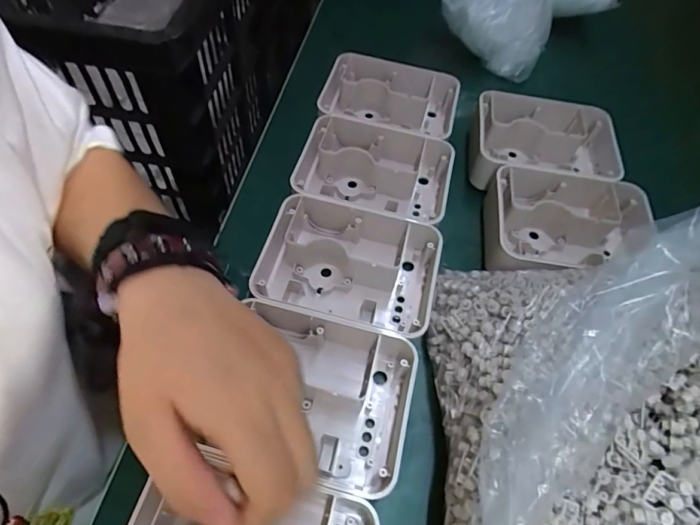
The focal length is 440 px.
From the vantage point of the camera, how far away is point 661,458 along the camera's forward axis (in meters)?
0.233

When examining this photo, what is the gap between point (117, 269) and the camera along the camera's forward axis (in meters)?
0.206

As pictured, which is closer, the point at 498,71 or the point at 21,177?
the point at 21,177

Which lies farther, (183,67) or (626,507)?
(183,67)

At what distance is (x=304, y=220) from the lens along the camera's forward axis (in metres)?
0.361

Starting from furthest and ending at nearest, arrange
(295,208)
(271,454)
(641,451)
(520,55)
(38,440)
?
(520,55) → (295,208) → (641,451) → (38,440) → (271,454)

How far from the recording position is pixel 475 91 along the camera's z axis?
468 millimetres

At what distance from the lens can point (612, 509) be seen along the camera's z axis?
0.215 m

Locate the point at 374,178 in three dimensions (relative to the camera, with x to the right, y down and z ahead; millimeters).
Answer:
(22, -76, 394)

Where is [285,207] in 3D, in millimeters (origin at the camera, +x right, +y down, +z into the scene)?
(-52, -44, 346)

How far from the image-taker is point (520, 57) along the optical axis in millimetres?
520

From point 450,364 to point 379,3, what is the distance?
0.660m

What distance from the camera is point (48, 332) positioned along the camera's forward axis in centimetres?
21.4

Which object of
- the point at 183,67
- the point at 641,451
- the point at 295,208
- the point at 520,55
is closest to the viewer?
the point at 641,451

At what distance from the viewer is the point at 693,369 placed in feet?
0.779

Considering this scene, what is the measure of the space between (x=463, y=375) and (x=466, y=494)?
69 millimetres

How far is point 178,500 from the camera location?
0.167 meters

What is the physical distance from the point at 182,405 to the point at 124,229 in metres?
0.112

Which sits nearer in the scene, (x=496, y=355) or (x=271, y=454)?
(x=271, y=454)

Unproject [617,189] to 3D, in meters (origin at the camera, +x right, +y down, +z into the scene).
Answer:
(0.231, -0.063, 0.376)

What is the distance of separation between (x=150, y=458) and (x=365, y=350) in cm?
17.5

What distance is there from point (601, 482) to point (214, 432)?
0.645 ft

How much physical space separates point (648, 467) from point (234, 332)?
22.9 centimetres
